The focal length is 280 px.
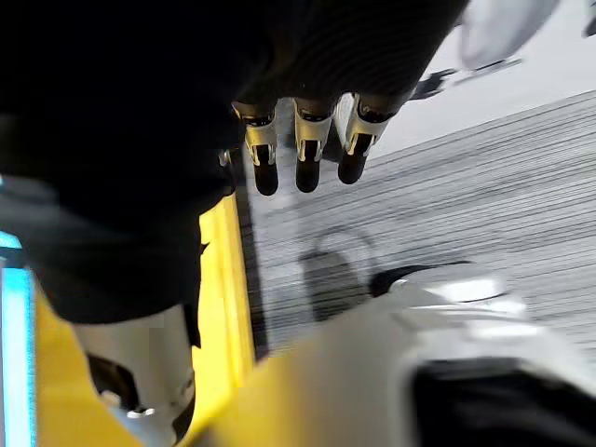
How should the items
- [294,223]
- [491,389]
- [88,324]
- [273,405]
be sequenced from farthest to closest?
[294,223] > [491,389] > [273,405] > [88,324]

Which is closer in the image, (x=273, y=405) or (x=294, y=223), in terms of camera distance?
(x=273, y=405)

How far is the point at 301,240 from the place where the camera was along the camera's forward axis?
0.602 metres

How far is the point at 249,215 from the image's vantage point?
0.654 m

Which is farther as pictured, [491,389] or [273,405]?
[491,389]

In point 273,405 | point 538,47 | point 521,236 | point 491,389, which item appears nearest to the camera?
point 273,405

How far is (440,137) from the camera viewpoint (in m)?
0.524

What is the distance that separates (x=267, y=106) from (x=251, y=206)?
56.4 cm

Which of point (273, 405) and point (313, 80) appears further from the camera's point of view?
point (273, 405)

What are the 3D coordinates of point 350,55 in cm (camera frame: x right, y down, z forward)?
(1.3, -3.8, 5.9)

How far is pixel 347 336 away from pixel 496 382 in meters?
0.078

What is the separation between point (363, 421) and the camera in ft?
0.311

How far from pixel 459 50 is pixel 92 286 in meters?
0.432

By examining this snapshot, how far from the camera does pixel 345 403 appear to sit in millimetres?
98

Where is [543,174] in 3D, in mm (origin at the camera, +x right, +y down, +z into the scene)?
(427, -100, 457)

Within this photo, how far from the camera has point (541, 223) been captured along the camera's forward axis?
17.67 inches

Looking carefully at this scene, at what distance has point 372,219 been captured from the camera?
1.807 ft

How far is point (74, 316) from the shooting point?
0.050m

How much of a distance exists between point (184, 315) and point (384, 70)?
0.072 metres

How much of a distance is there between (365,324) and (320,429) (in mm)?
46

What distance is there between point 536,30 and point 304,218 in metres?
0.438

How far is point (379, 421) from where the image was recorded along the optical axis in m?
0.095

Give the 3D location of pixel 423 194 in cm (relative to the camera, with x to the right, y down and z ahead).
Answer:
(25.4, -7.5, 52.2)
